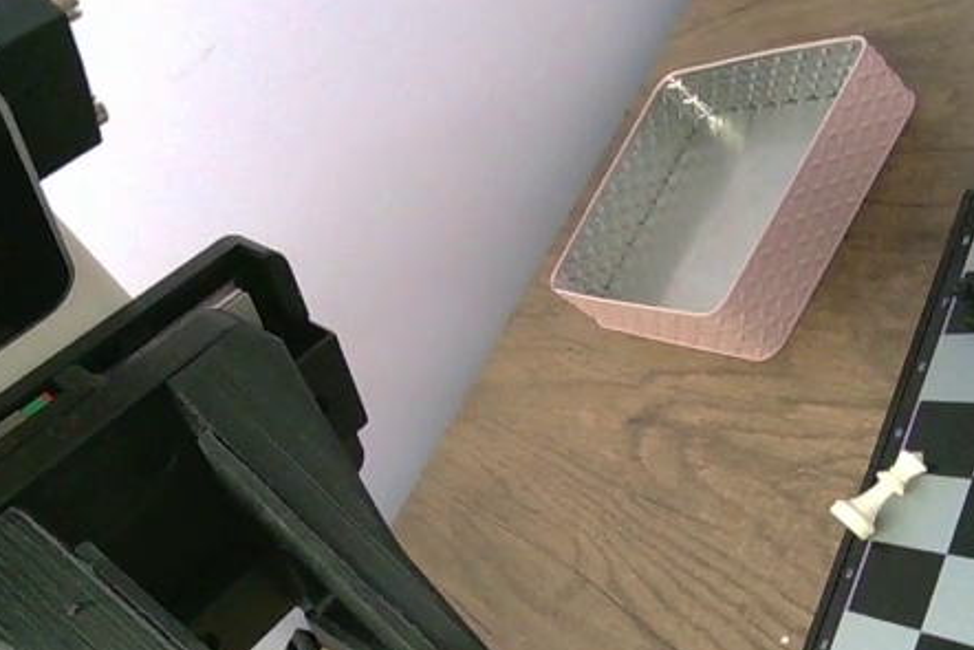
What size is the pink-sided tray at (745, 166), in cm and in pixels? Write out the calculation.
Real size ~ 18.7 cm
Edges: (651, 338), (814, 42)
Size in the image = sqrt((814 - 651)**2 + (338 - 42)**2) = 338 px
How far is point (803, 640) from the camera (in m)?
0.379
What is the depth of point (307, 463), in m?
0.133
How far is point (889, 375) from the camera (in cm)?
40.2
